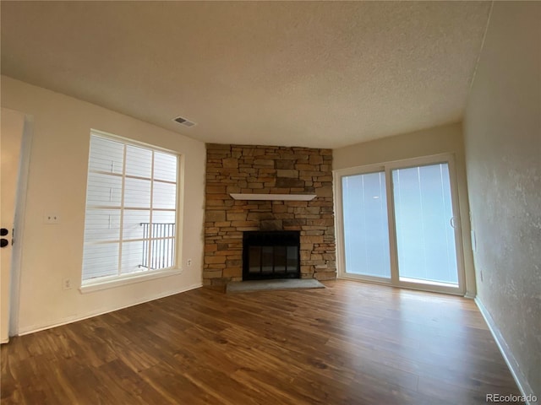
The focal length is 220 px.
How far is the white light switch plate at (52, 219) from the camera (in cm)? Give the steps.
Opposite edges: (43, 219), (59, 219)
True span ≈ 16.1 cm
Span in pixels = 59 - 43 = 16 px
Depth = focal length · true span / span in pixels = 220 · 16.1 / 16 = 221.4 cm
